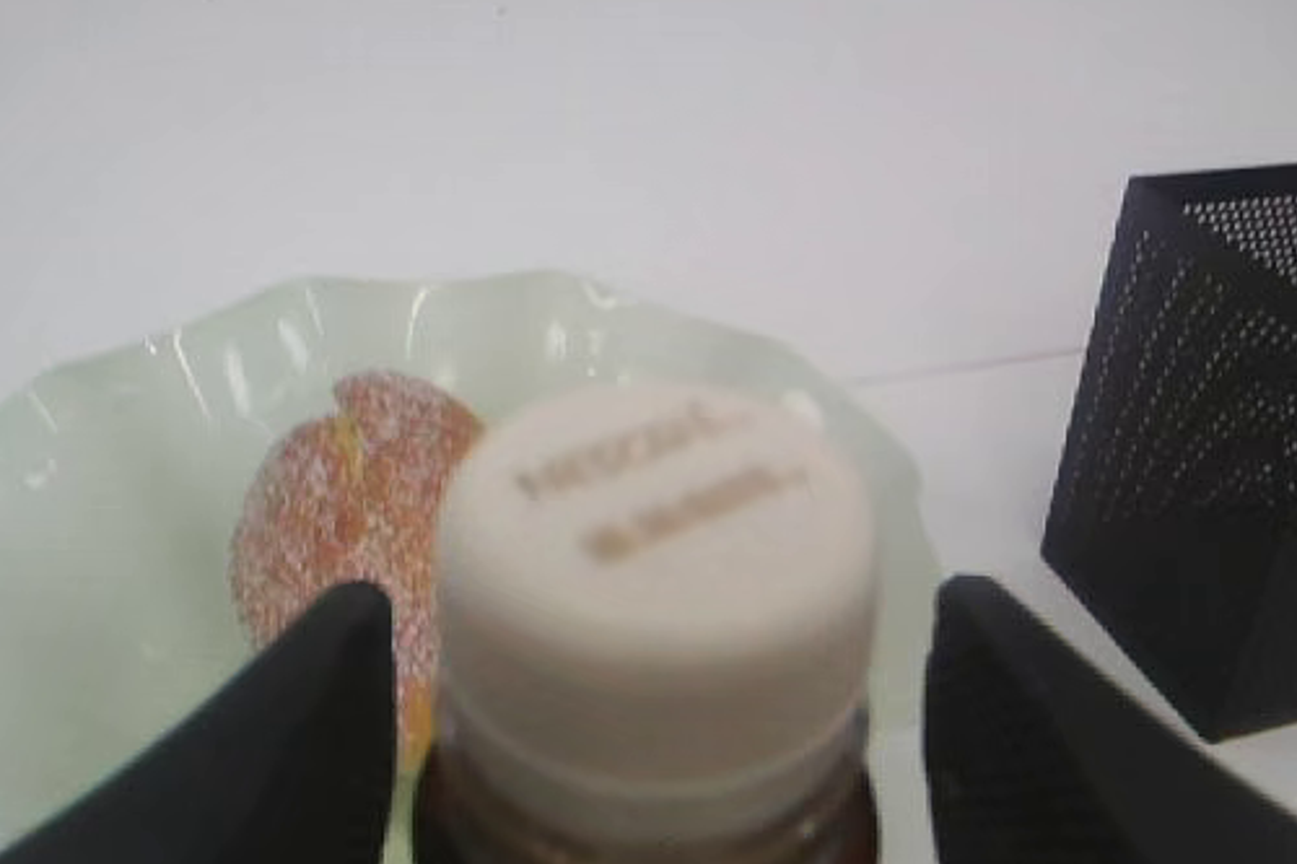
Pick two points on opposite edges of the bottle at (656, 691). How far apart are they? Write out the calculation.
Physical size: about 3.0 cm
Edges: (439, 691), (865, 691)
Size in pixels = 865 - 439 = 426 px
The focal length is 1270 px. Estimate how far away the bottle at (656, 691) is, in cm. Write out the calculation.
Distance = focal length * physical size / size in pixels = 1270 * 3.0 / 426 = 8.9 cm
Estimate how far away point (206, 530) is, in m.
0.31
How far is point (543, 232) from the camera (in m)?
0.52
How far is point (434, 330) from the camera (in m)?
0.35
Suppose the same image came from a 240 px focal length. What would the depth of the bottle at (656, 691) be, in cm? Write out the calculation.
Distance = focal length * physical size / size in pixels = 240 * 3.0 / 426 = 1.7 cm
